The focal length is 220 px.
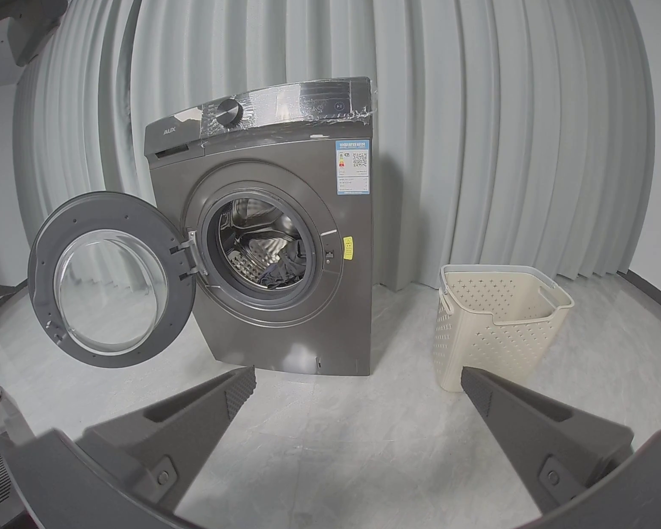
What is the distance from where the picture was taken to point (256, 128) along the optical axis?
1.326ft

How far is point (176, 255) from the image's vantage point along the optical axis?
1.707 ft

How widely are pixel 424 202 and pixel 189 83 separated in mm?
1306

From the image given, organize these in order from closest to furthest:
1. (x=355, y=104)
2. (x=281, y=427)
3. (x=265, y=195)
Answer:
(x=355, y=104), (x=265, y=195), (x=281, y=427)

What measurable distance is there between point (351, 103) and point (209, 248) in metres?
0.501

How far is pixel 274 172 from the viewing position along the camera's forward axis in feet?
1.496

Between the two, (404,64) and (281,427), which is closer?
(281,427)

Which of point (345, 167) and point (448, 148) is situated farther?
point (448, 148)

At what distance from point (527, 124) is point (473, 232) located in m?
0.616

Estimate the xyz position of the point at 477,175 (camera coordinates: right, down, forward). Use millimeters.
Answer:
(691, -423, 866)

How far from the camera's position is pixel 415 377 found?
26.80 inches

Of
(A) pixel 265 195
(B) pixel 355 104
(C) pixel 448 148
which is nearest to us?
(B) pixel 355 104

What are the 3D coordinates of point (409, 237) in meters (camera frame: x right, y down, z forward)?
(0.395, -0.135, 1.058)

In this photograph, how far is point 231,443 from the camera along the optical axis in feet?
1.680

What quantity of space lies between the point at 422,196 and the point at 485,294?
0.559m

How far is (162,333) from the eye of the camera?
52.9cm

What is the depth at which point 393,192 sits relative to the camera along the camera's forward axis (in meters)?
0.975

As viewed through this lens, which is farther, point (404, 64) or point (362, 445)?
point (404, 64)

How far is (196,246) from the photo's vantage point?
0.570 meters

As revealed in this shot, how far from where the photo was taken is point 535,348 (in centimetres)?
46.0

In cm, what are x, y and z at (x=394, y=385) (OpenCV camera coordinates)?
(20.7, 40.6, 66.4)

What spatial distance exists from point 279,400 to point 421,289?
0.900 metres

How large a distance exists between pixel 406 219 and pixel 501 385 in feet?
3.363
